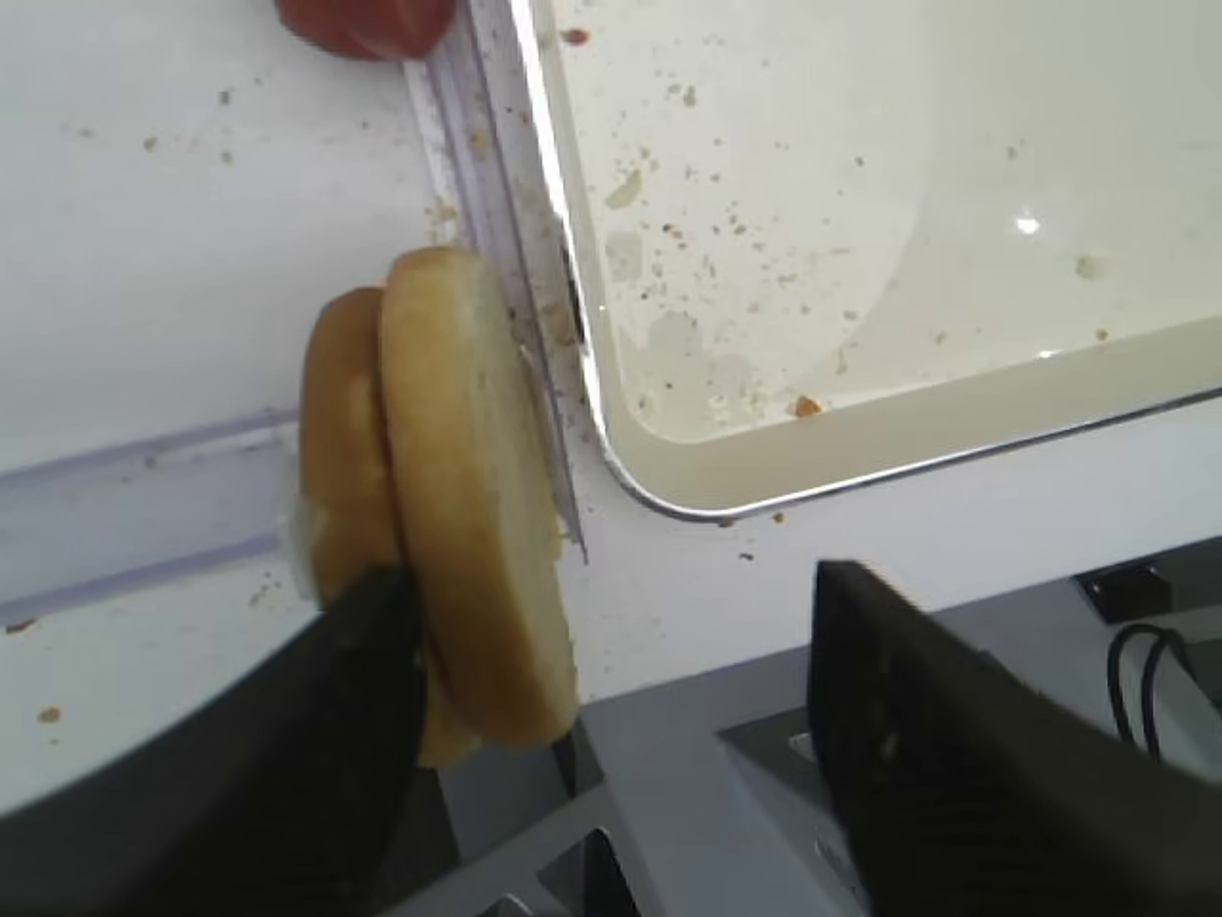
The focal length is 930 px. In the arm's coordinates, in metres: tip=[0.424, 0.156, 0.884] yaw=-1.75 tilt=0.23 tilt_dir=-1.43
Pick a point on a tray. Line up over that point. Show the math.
Tray: pixel (884, 237)
Spot straight below the gripper: (540, 453)
Gap right in the image ≈ 0.091 m
Gap up in the image ≈ 0.035 m
Image right, in the arm's axes = (cos(yaw), sin(yaw)) = (cos(-1.75), sin(-1.75)) = (-0.178, -0.984)
Image up, in the arm's axes = (-sin(yaw), cos(yaw)) = (0.984, -0.178)
Move = gap right · image right + gap up · image up = 0.091 · (-0.178, -0.984) + 0.035 · (0.984, -0.178) = (0.018, -0.096) m
Target = tip + move = (0.424, 0.156) + (0.018, -0.096) = (0.442, 0.060) m
Distance to move = √(0.018² + (-0.096)²) = 0.098 m
Lined up to begin with (within 0.02 m)? 0.098 ≥ 0.02, so no
